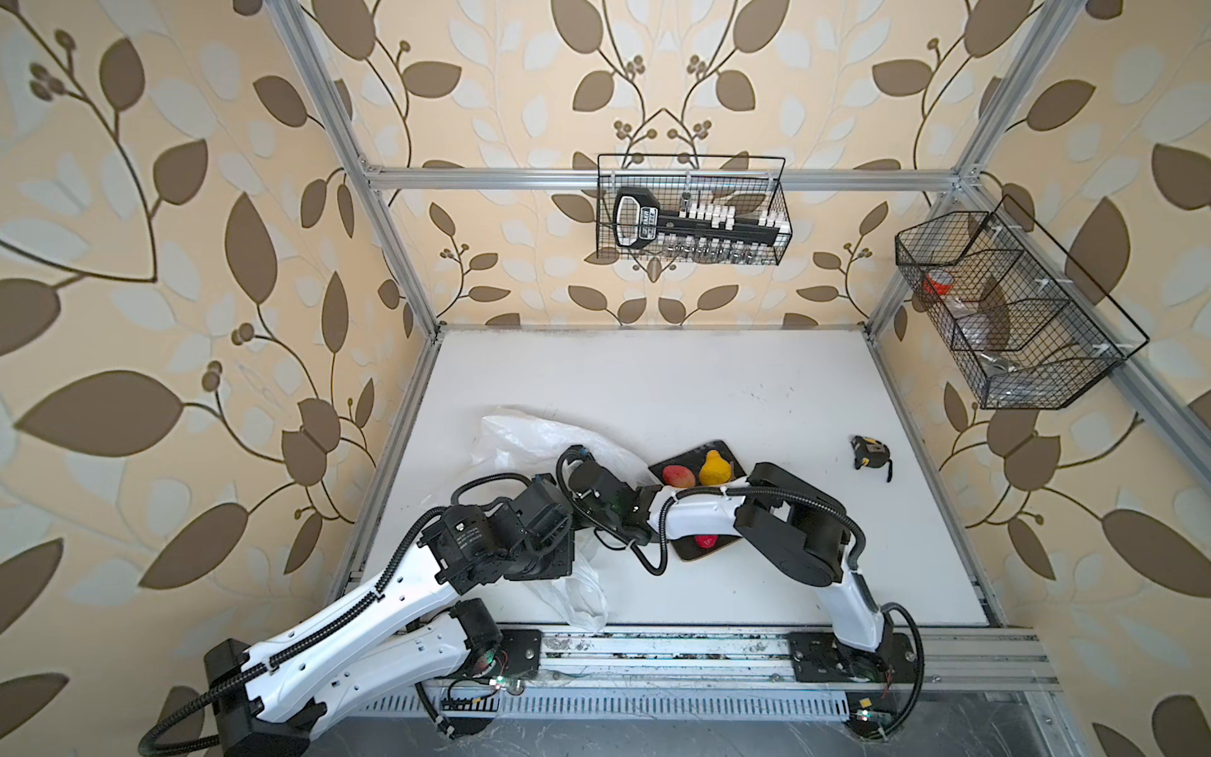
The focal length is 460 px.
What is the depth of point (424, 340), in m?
1.271
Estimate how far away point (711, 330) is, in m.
1.228
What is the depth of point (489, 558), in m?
0.493
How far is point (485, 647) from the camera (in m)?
0.654
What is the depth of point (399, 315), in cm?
115.1
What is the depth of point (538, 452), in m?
0.900
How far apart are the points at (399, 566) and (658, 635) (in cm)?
48.4
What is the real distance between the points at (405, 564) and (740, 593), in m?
0.582
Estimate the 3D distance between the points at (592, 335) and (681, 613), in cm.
69.0
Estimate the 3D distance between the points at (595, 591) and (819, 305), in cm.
90.2
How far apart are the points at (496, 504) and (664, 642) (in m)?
0.412
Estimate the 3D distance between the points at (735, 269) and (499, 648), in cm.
91.7
